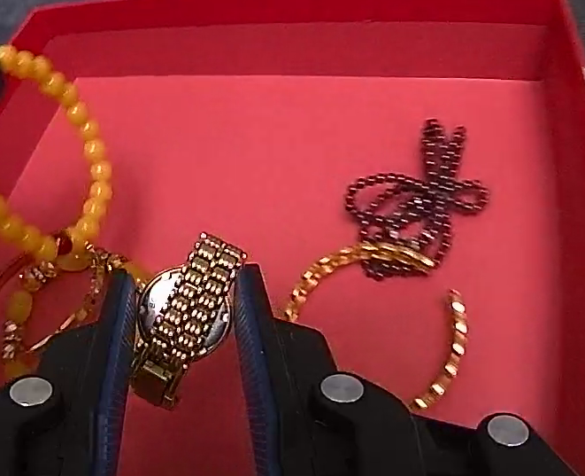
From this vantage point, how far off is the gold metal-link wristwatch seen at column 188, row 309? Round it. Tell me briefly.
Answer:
Estimated at 13 centimeters.
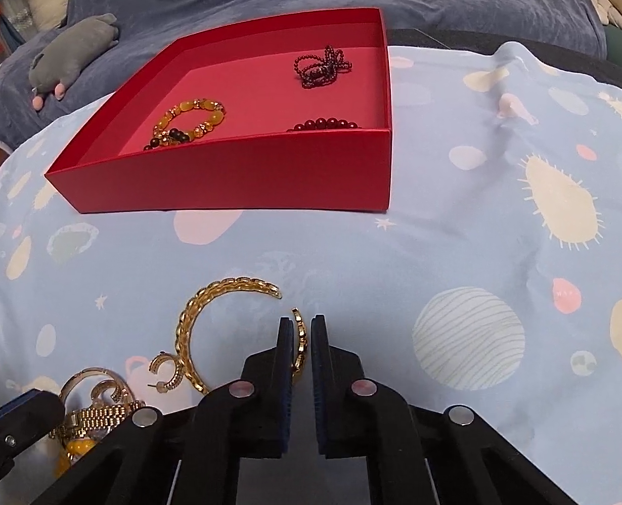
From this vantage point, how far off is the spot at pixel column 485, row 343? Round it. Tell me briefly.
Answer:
Estimated at 11 centimeters.
